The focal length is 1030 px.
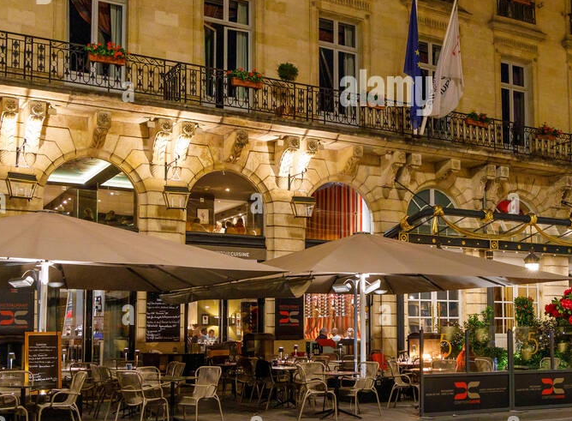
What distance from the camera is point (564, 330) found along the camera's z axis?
1924 centimetres

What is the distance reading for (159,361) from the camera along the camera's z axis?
64.1 feet

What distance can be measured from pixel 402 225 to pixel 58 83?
7353mm

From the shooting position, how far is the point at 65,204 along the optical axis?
2055 cm

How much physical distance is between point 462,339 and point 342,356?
3.34 metres

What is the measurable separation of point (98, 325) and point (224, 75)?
5.91 meters

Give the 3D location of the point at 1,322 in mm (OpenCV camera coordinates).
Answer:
(-5050, 1976, 19113)

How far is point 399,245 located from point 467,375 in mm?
2394

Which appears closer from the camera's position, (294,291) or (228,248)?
(294,291)

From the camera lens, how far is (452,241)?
2098 cm

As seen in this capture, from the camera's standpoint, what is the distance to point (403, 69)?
937 inches

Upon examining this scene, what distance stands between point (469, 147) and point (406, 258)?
9606 millimetres

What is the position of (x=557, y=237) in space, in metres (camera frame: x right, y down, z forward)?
(6.13, 0.64, 22.84)

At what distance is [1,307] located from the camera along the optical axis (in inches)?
752

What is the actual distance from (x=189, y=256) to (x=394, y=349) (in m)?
10.5

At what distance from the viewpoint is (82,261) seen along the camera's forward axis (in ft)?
43.5

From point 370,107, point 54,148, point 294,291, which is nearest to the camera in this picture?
point 294,291

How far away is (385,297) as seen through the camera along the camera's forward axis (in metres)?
24.2

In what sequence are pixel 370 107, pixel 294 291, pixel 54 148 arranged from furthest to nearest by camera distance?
pixel 370 107 → pixel 54 148 → pixel 294 291

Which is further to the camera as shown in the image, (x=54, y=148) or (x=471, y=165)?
(x=471, y=165)

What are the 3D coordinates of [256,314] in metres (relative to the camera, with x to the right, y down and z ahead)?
(-0.63, 2.24, 22.75)

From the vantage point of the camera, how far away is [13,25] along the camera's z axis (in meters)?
20.2

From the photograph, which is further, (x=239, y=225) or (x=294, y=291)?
(x=239, y=225)
